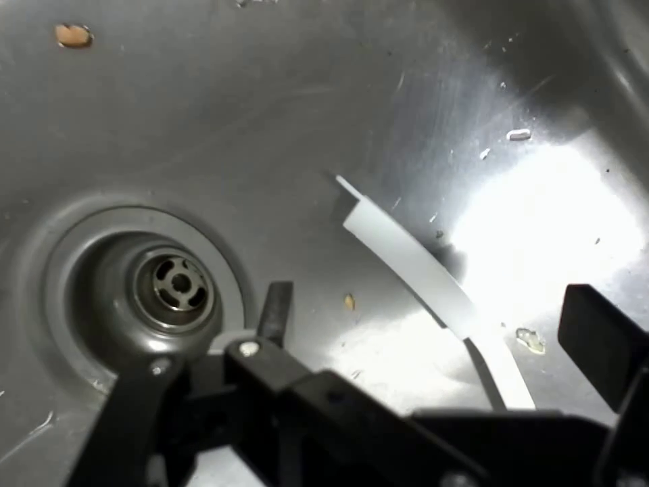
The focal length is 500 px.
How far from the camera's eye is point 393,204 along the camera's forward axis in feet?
0.732

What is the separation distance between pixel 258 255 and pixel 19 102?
0.429ft

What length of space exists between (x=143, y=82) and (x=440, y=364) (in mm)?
189

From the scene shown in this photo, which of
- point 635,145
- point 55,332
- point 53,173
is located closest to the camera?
point 635,145

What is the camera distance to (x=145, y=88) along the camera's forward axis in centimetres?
22.4

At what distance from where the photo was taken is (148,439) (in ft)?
0.284

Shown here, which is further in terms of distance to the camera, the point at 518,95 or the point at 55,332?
the point at 55,332

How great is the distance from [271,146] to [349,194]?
0.136 ft

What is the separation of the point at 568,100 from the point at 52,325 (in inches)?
10.59

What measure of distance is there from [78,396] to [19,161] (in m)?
0.124

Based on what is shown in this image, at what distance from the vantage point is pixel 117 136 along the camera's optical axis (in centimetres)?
23.1

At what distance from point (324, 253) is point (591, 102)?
130 millimetres

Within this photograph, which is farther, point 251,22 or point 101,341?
point 101,341

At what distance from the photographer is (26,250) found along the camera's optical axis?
9.86 inches

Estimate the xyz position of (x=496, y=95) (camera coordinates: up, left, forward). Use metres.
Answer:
(0.062, -0.072, 0.208)

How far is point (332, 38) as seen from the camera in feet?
0.689

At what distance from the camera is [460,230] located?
222 mm

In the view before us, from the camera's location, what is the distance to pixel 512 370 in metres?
0.233

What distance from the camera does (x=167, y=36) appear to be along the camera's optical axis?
0.218 meters

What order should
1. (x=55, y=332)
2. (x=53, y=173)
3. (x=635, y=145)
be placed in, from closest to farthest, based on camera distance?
(x=635, y=145) → (x=53, y=173) → (x=55, y=332)

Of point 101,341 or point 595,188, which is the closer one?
point 595,188

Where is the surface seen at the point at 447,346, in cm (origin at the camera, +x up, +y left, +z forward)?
(-4.9, -5.9, 23.5)

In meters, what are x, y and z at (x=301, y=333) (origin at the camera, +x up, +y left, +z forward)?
(-0.044, 0.011, 0.243)
